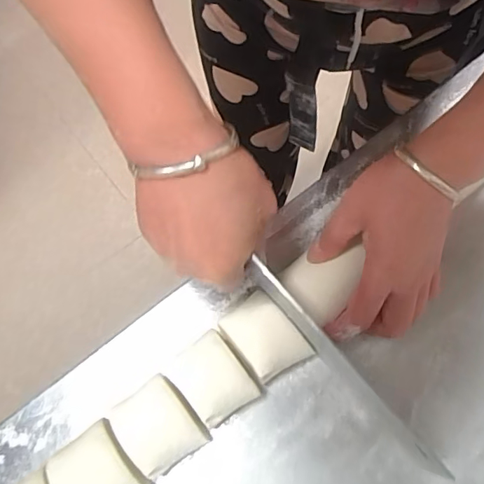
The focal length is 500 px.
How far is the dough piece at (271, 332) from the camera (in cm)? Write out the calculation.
Edge pixels: (238, 306), (288, 370)
True size ~ 5.8 cm
Size in the image = sqrt((288 - 238)**2 + (370 - 306)**2) = 81 px
Depth = focal length * true size / size in the image = 500 * 5.8 / 81 = 35.8 cm
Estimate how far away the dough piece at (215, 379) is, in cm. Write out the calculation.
Edge pixels: (187, 347), (237, 412)
True size ~ 5.6 cm
Size in the image = sqrt((237 - 187)**2 + (412 - 347)**2) = 82 px
Depth = focal length * true size / size in the image = 500 * 5.6 / 82 = 34.1 cm
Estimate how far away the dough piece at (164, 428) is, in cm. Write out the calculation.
Edge pixels: (131, 396), (180, 461)
True size ~ 5.4 cm
Size in the image = sqrt((180 - 131)**2 + (461 - 396)**2) = 81 px
Depth = focal length * true size / size in the image = 500 * 5.4 / 81 = 33.3 cm
